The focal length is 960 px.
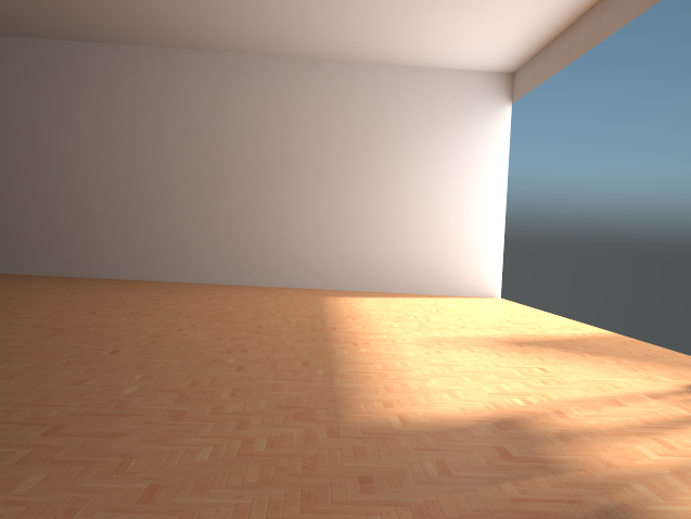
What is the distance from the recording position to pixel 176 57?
1680 cm

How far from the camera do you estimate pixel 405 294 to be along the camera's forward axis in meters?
16.5

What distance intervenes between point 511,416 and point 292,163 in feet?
40.8

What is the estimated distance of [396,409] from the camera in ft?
16.0

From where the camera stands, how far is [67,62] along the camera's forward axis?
16740 millimetres

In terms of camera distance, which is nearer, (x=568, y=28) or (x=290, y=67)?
(x=568, y=28)

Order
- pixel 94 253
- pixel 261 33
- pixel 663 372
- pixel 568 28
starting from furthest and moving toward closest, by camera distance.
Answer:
pixel 94 253 → pixel 261 33 → pixel 568 28 → pixel 663 372

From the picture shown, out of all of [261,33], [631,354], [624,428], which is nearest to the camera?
[624,428]

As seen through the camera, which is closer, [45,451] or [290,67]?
[45,451]

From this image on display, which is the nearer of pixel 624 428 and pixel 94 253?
pixel 624 428

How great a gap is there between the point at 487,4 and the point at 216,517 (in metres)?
10.6

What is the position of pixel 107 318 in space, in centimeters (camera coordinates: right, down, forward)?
(-223, 56, 923)

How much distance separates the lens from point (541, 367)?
274 inches

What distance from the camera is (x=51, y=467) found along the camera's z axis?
3.40 m

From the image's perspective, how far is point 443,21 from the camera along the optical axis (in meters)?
13.5

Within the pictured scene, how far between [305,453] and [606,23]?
9.07 m

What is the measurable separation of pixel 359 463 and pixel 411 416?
3.57 ft

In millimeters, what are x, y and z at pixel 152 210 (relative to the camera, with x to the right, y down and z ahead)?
(-3309, -845, 16829)

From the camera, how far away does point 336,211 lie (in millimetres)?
16931

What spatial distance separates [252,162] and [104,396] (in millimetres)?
12228

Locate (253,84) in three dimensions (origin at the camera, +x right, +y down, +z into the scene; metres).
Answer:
(-1.58, -3.03, 16.85)

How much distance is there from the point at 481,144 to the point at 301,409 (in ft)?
42.1

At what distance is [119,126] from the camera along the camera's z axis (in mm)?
16792
